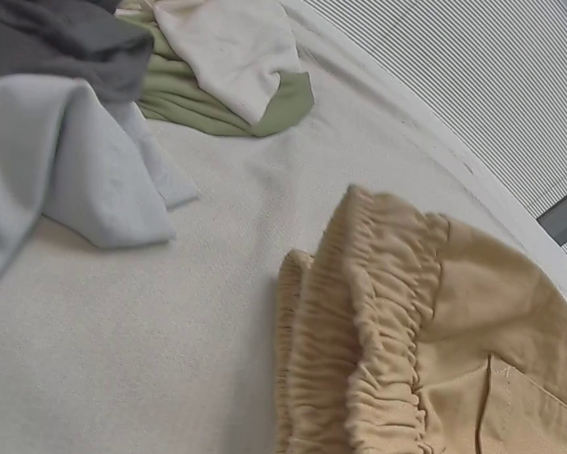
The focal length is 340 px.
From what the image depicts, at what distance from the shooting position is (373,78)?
61.3cm

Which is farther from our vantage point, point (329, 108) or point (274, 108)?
point (329, 108)

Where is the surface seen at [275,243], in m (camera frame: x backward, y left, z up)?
(-0.156, 0.003, -0.007)

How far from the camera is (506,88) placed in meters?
1.008

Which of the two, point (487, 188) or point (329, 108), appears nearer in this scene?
point (329, 108)

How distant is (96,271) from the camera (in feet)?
0.347

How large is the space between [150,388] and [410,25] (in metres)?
1.222

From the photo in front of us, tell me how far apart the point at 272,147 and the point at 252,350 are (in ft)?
0.468

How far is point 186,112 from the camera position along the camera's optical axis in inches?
7.45

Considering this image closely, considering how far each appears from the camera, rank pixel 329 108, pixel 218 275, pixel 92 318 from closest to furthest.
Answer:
1. pixel 92 318
2. pixel 218 275
3. pixel 329 108

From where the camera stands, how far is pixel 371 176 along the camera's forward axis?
0.898 ft

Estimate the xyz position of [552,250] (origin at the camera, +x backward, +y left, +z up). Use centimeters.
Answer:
(-76.9, -74.0, -2.0)

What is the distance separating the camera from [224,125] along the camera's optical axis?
0.204 metres

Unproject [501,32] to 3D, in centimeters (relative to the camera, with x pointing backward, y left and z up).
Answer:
(-93.7, -62.8, 68.6)

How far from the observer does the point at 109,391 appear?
8.1cm

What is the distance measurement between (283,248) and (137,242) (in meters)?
0.063

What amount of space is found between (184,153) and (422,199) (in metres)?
0.220

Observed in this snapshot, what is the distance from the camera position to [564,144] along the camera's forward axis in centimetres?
101.9

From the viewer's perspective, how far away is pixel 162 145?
0.545 feet

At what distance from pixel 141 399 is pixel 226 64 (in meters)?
0.196

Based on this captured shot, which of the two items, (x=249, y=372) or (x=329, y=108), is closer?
(x=249, y=372)

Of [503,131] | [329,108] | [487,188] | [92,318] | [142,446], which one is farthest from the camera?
[503,131]

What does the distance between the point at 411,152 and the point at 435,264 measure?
0.329m
